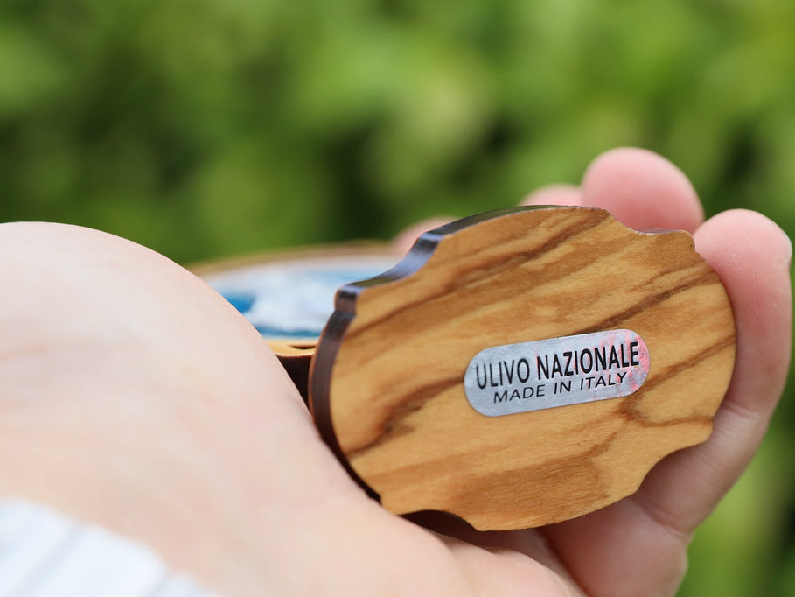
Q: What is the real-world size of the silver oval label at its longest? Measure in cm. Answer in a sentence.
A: Measured along its longest side, the silver oval label is about 2.4 cm.
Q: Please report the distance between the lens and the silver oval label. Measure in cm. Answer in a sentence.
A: The silver oval label is at a depth of 22.2 cm.
